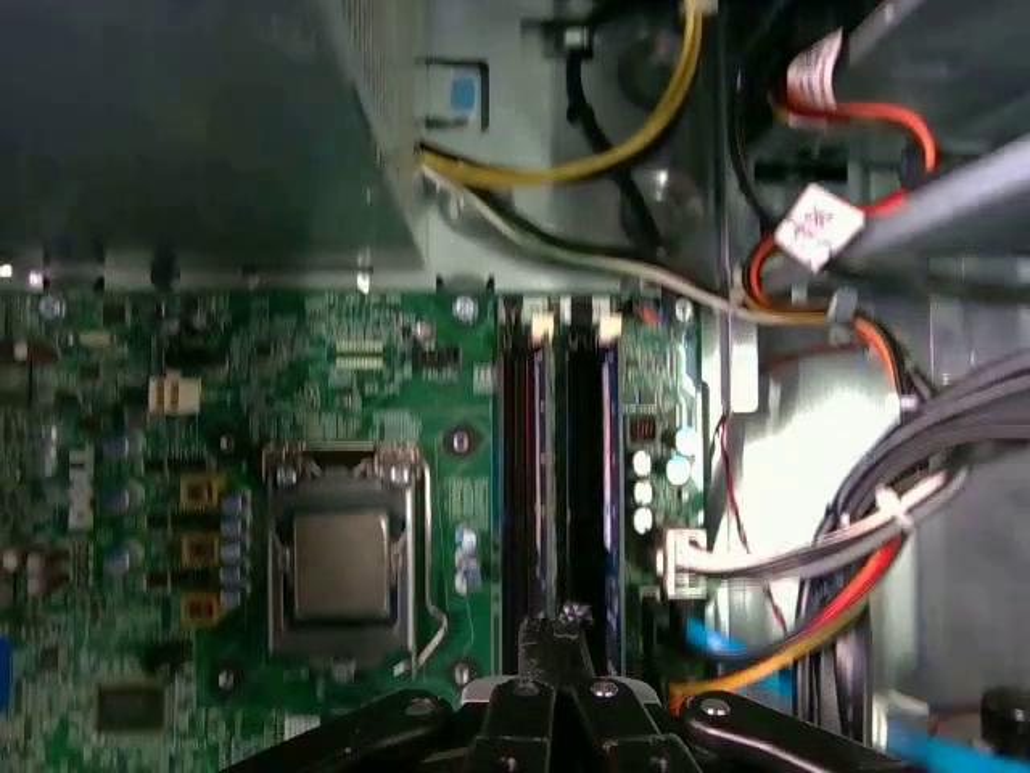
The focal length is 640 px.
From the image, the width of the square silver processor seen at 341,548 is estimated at 29 mm.
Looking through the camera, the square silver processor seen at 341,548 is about 201 mm away.
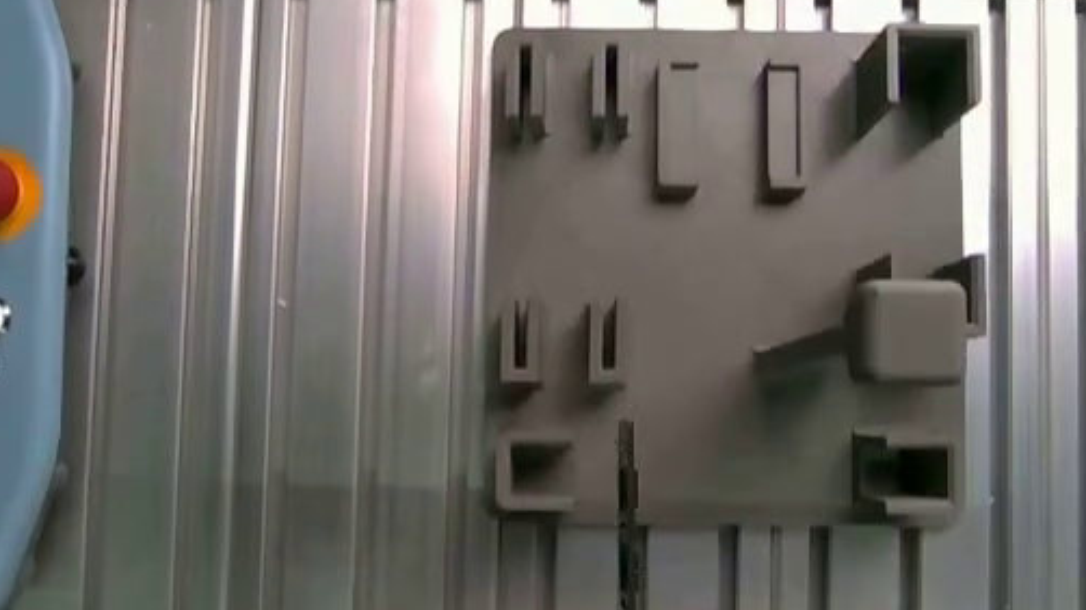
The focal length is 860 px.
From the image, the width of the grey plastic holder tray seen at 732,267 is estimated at 201 mm.
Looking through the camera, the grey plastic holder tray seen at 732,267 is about 371 mm away.
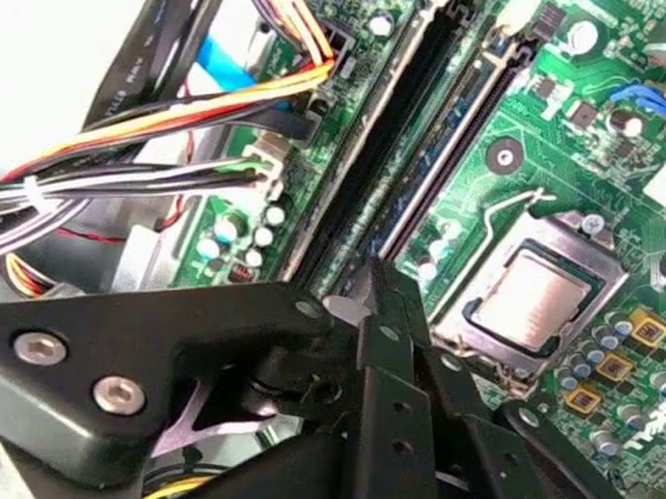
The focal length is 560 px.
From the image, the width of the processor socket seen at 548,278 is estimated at 60 mm.
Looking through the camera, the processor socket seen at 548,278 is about 194 mm away.
